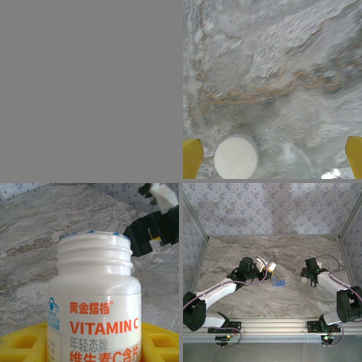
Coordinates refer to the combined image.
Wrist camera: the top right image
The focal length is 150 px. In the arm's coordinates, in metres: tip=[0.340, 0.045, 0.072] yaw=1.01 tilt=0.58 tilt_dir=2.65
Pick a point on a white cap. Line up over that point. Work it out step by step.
White cap: at (235, 157)
Going straight down, the gripper lands at: (276, 131)
Offset right in the picture ≈ -0.038 m
Offset up in the picture ≈ -0.020 m
Picture right, in the arm's axes = (cos(yaw), sin(yaw)) = (cos(1.01), sin(1.01)) = (0.532, 0.847)
Picture up, in the arm's axes = (-sin(yaw), cos(yaw)) = (-0.847, 0.532)
Move = offset right * picture right + offset up * picture up = -0.038 * (0.532, 0.847) + (-0.020) * (-0.847, 0.532) = (-0.003, -0.043) m
New position = tip + move = (0.340, 0.045) + (-0.003, -0.043) = (0.337, 0.002) m
Length of the move = sqrt((-0.003)^2 + (-0.043)^2) = 0.043 m
Lined up before moving (within 0.02 m)? 0.043 >= 0.02, so no
